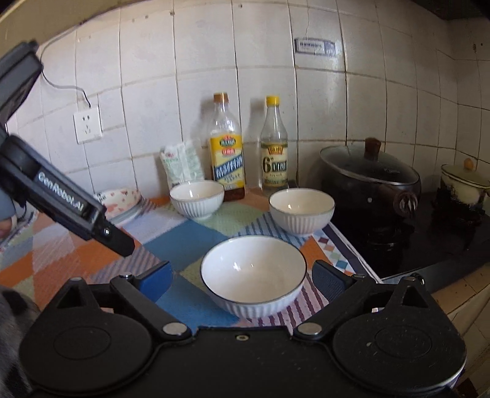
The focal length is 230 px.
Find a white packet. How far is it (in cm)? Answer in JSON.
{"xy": [181, 160], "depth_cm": 55.0}
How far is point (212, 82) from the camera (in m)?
0.51
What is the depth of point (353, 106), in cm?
55.2
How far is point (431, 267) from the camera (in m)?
0.34
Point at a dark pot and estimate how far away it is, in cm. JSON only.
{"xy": [368, 183], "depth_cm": 38.2}
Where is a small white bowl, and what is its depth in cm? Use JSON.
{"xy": [254, 275], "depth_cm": 28.0}
